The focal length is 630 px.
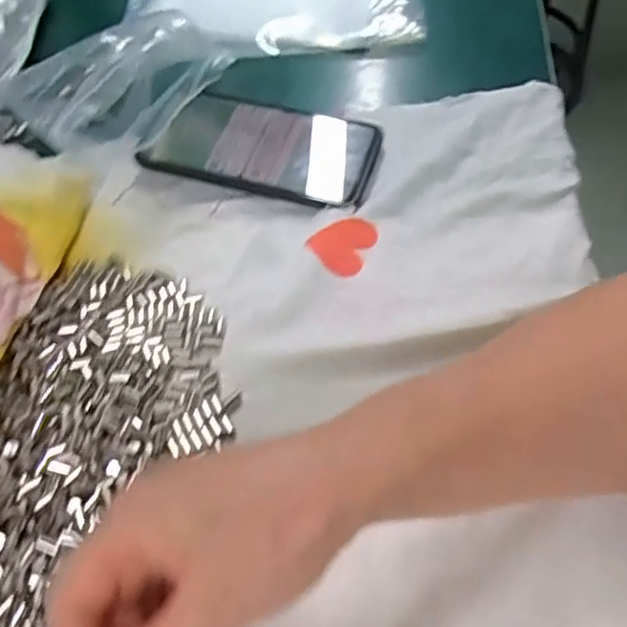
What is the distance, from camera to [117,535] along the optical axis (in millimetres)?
201

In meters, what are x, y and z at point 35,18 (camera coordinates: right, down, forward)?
(-0.239, -0.254, 0.541)

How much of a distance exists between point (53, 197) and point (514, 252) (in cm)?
29.6

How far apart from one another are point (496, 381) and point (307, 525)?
9.5 cm

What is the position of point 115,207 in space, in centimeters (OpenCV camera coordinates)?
(-13.5, -7.2, 42.7)

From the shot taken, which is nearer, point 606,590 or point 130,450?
point 606,590

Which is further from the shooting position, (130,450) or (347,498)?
(130,450)

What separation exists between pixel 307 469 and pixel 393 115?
12.26 inches

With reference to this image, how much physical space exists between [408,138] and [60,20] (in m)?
0.346

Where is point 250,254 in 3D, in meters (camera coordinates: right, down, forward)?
(-0.039, -0.036, 0.389)

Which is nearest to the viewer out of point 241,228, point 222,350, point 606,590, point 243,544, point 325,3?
point 243,544

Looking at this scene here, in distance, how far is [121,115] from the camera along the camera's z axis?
0.481 m

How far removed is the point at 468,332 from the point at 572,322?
7.8cm

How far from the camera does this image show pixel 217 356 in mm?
355

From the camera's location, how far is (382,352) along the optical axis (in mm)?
345

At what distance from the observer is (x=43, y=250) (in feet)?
1.278

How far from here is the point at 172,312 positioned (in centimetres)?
37.2

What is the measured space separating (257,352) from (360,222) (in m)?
0.108

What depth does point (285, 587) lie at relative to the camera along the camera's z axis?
0.198 m

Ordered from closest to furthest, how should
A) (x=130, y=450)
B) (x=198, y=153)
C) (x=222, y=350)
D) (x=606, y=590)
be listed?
1. (x=606, y=590)
2. (x=130, y=450)
3. (x=222, y=350)
4. (x=198, y=153)

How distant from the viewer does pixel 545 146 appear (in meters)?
0.423

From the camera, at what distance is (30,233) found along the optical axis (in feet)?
1.283

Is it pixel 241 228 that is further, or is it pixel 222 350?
pixel 241 228
